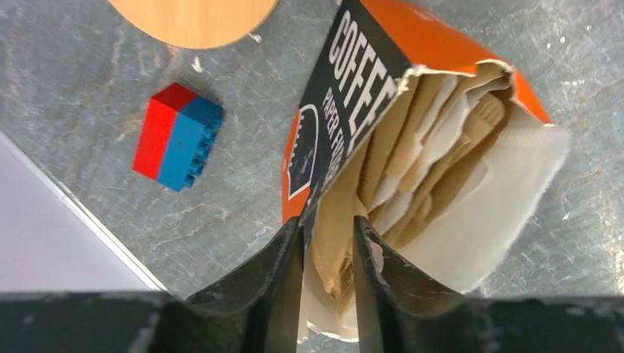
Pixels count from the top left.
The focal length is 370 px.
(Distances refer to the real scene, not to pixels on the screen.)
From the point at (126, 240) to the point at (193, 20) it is 0.238m.
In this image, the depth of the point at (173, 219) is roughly 0.337m.
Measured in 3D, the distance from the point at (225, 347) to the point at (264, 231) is 0.278m.
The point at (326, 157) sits 0.152m from the camera.
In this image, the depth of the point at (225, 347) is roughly 0.050m.
